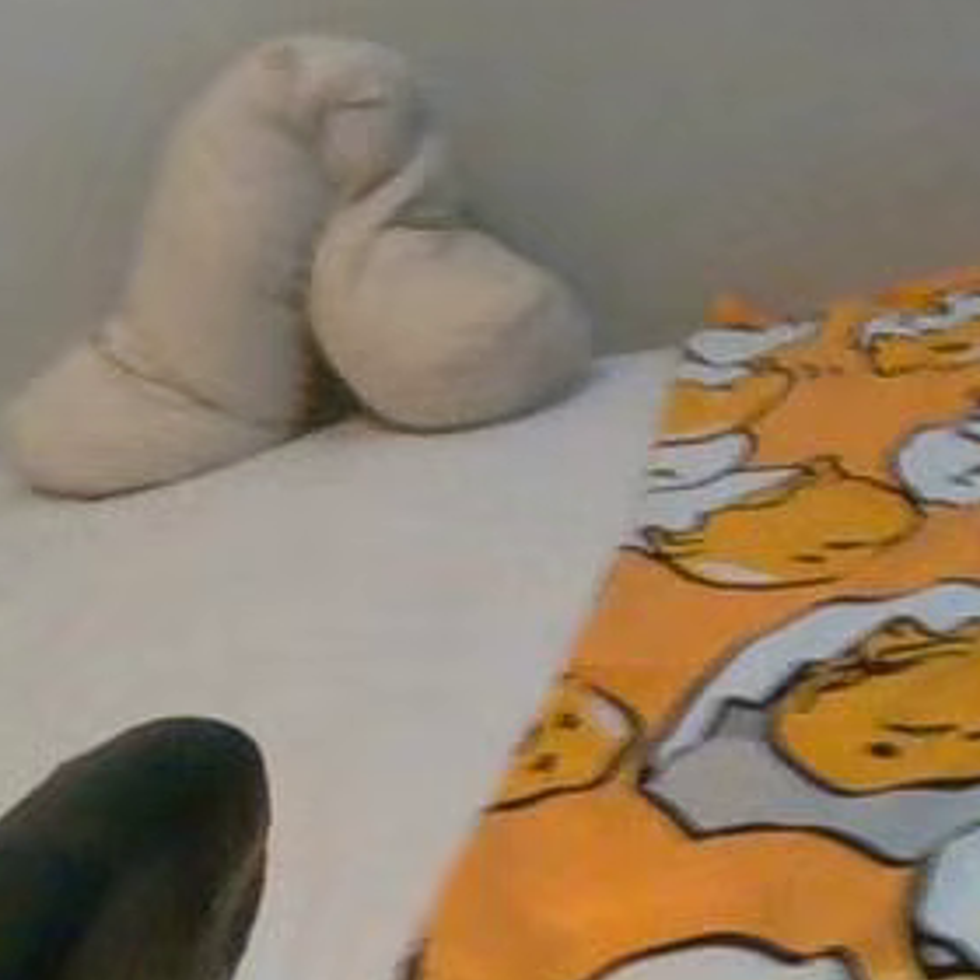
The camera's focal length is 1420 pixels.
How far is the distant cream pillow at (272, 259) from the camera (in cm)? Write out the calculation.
Real size: about 27.2 cm
Endpoints: (235, 60), (304, 424)
Apparent size = sqrt((304 - 235)^2 + (424 - 60)^2) = 370 px
Depth = focal length * real size / apparent size = 1420 * 27.2 / 370 = 104.4 cm
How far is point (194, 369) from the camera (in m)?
1.081
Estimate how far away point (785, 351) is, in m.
1.025
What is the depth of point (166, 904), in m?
0.083
